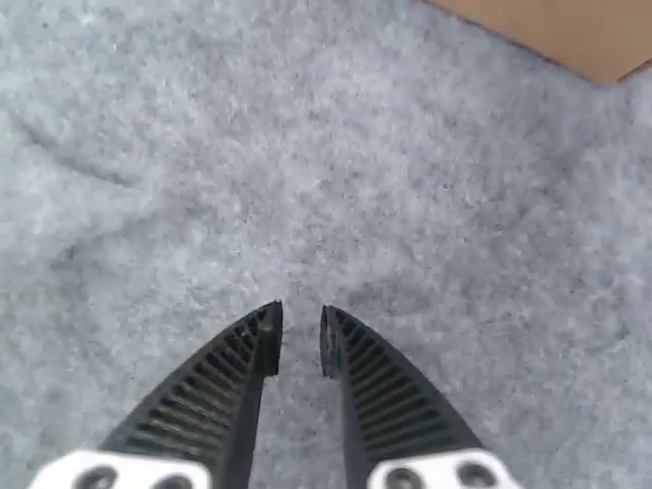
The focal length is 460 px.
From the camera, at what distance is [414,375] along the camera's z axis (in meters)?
0.105

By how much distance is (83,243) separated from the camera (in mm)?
160

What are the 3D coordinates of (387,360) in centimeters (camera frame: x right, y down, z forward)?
(1.3, 2.8, 11.1)

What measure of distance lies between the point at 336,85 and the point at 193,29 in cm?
5.8

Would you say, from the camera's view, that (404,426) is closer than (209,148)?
Yes

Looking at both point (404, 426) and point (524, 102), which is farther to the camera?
point (524, 102)

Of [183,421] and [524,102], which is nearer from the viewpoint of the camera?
[183,421]

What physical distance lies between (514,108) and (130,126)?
0.147 m

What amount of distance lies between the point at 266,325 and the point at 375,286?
5.9cm

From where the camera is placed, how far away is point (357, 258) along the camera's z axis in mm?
170

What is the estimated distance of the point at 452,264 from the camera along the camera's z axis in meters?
0.172

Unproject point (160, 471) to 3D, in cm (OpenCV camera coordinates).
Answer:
(-2.7, 3.5, 7.2)

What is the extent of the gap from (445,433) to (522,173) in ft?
0.405

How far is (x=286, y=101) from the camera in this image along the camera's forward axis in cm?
17.5

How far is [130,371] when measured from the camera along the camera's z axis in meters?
0.158

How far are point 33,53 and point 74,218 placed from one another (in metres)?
0.062

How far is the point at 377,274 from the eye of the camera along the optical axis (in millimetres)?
169

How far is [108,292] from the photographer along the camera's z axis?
0.527ft

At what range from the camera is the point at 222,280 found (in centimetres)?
16.5

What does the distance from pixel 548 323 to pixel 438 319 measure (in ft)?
0.135

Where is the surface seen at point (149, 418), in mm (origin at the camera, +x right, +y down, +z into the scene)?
(-35, 32, 87)
